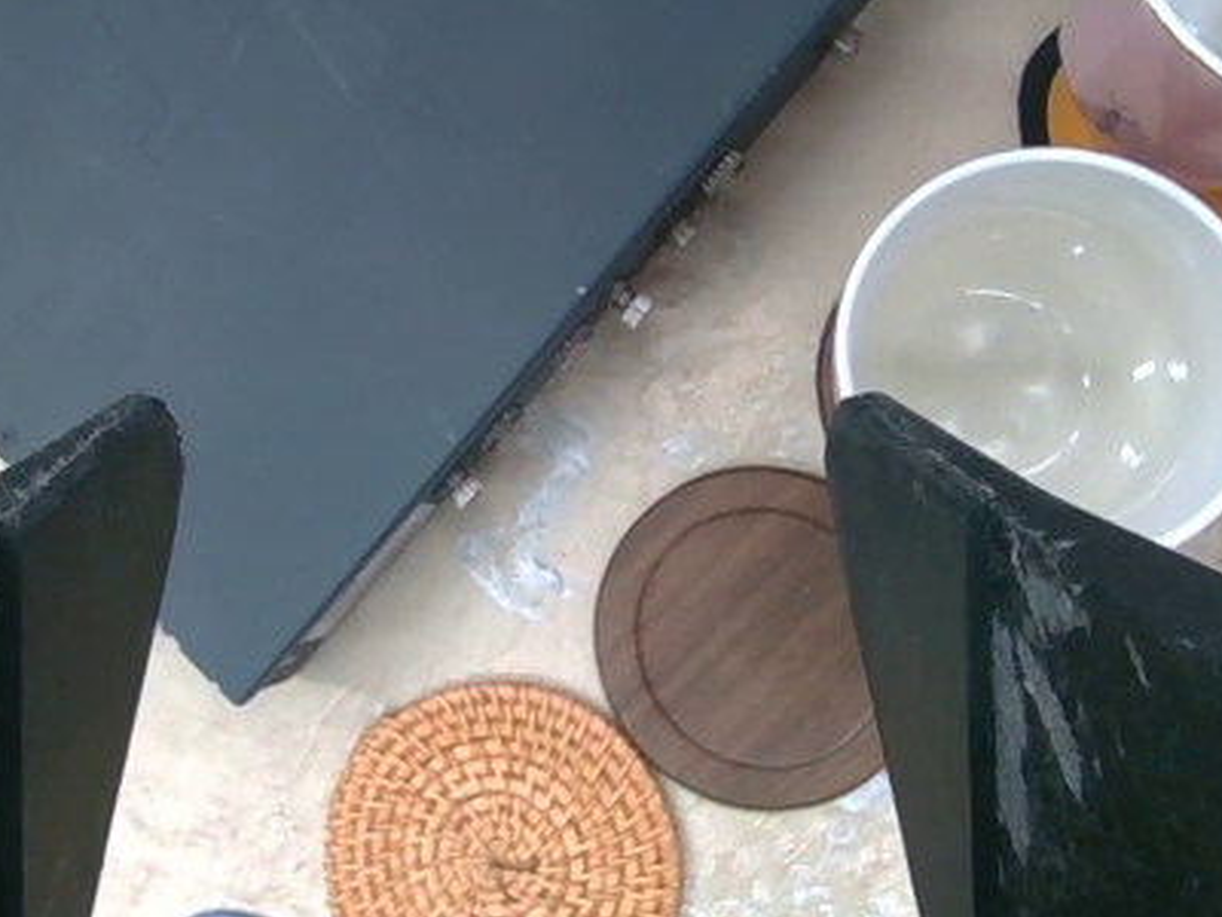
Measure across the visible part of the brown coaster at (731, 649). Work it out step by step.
Real size ≈ 8.8 cm
Edges: (692, 480), (761, 809)
Size in the image = √((761 - 692)² + (809 - 480)²) = 336 px
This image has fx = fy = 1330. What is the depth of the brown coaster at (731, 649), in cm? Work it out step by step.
Depth = focal length · real size / size in the image = 1330 · 8.8 / 336 = 34.8 cm
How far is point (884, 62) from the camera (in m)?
0.379
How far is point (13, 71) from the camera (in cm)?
38.6
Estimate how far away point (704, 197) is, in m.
0.371
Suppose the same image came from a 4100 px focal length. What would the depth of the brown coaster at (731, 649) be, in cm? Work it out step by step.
Depth = focal length · real size / size in the image = 4100 · 8.8 / 336 = 107.4 cm
